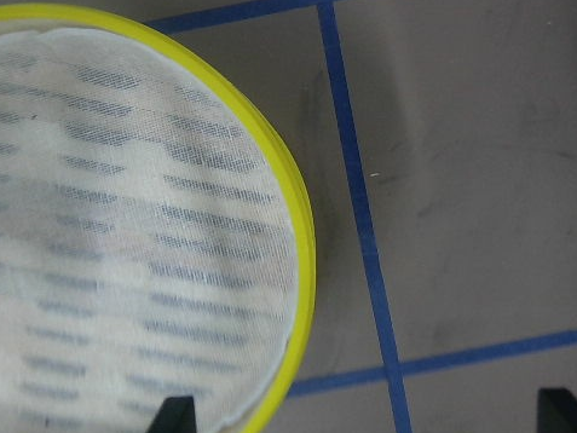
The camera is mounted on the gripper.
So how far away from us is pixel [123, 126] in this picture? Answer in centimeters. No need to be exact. About 26 cm
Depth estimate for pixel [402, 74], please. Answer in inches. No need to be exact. About 13 in
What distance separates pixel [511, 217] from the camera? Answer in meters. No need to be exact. About 0.34 m
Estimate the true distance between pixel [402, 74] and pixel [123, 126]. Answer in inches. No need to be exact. About 7 in
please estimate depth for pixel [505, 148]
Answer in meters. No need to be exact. About 0.33 m
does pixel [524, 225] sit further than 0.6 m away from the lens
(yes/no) No
